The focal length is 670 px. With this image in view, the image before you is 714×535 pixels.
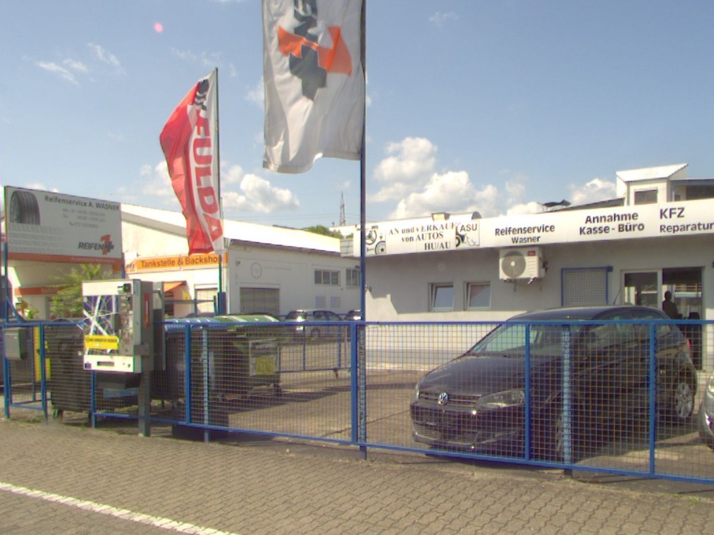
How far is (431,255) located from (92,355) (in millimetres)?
9847

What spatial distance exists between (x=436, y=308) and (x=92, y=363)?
9.81 meters

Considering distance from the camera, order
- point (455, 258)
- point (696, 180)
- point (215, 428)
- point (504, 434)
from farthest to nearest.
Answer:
point (696, 180)
point (455, 258)
point (215, 428)
point (504, 434)

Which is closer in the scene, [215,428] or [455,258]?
[215,428]

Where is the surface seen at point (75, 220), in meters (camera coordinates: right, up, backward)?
(-4.36, 0.68, -10.65)

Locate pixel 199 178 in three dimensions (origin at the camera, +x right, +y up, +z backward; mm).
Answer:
(-3003, 1617, -13063)

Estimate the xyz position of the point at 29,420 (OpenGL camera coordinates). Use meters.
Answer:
(-4.68, -2.11, -9.63)

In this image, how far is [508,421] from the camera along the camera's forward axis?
536 centimetres

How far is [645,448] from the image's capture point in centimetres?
647

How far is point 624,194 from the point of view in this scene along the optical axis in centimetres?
7493

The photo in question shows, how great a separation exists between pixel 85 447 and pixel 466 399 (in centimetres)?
407

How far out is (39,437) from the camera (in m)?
7.79

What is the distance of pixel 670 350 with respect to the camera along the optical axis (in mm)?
4807

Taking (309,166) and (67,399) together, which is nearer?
(309,166)

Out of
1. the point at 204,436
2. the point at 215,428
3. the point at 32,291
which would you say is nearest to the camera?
the point at 215,428

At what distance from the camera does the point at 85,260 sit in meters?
10.8

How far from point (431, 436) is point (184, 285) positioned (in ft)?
89.1

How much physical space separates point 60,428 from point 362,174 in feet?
16.9

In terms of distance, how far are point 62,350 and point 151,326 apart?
2.02 m

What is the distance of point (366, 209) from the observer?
6.39 metres

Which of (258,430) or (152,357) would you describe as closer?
(152,357)

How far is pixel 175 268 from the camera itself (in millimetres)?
32377

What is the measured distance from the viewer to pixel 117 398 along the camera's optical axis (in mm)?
8315
